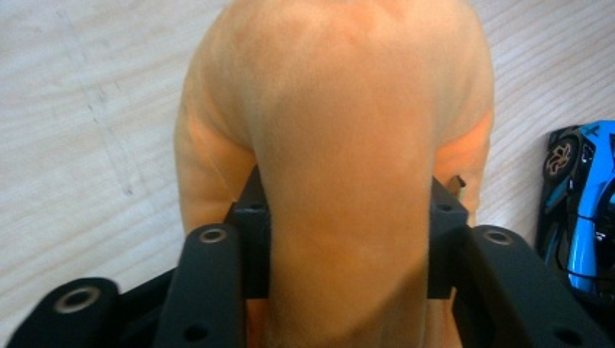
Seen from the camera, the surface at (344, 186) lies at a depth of 7 centimeters.
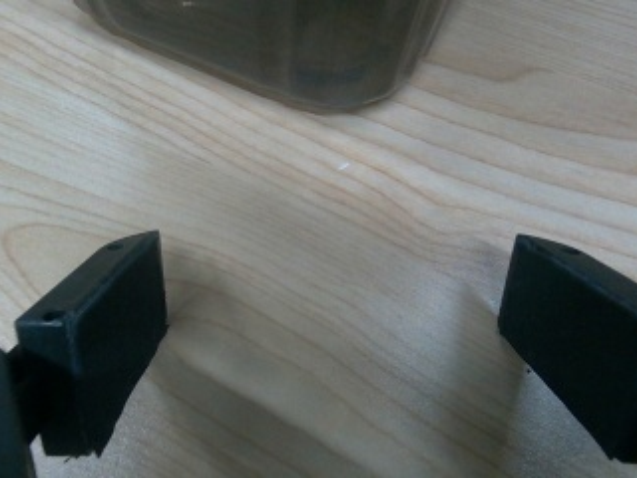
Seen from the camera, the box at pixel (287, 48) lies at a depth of 12 centimeters.
